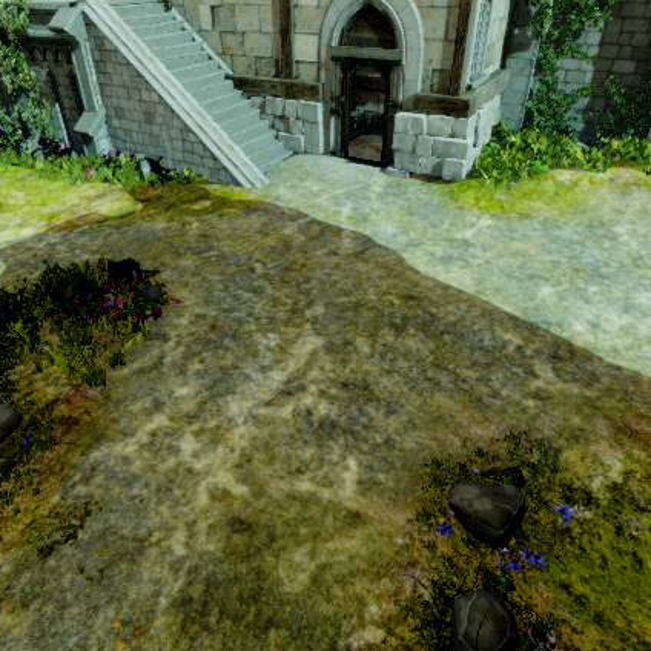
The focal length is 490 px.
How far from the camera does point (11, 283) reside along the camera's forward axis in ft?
25.8

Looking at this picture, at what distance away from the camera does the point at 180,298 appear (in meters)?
7.54

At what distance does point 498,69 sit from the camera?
41.5ft

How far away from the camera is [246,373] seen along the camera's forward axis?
20.5ft

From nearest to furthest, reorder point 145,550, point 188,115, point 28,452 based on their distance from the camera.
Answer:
1. point 145,550
2. point 28,452
3. point 188,115

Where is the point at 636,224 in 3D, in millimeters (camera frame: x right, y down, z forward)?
(5921, -1972, 9450)

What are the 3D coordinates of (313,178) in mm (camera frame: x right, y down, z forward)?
(-291, -3582, 11519)

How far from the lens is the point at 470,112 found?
1022 centimetres

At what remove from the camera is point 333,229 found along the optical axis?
9412 millimetres

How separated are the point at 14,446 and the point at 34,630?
2.00m

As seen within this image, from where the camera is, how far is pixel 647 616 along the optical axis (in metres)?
4.15

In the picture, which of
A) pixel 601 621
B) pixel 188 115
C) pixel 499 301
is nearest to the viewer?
pixel 601 621

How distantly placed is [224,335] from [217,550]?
2.99 m

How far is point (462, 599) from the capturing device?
3976 mm

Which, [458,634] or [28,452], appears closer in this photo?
[458,634]

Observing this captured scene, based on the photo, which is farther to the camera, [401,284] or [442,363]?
[401,284]

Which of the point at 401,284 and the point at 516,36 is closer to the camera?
the point at 401,284

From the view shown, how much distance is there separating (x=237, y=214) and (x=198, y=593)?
7334 millimetres

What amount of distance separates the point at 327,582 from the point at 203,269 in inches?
212

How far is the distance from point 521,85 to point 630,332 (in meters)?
8.84

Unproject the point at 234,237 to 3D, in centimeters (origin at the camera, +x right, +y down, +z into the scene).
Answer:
(-175, -172, 916)

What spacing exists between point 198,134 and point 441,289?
22.8ft

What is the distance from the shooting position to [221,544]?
14.9ft
